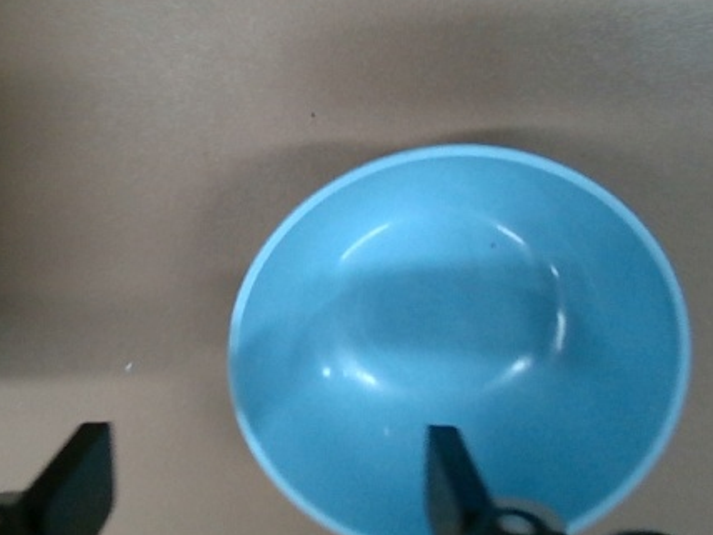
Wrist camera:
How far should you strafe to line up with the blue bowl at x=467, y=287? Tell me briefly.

6.4 cm to the right or so.

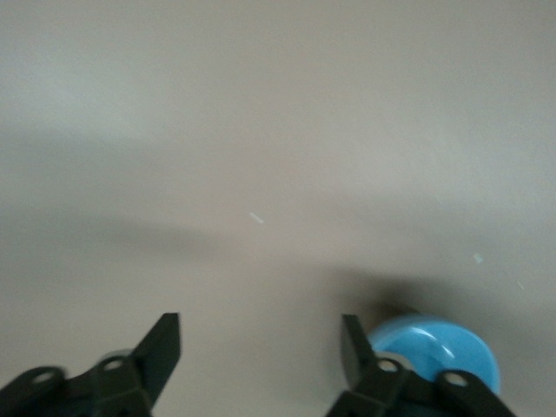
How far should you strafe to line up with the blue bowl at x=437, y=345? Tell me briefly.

15.7 cm to the right or so.

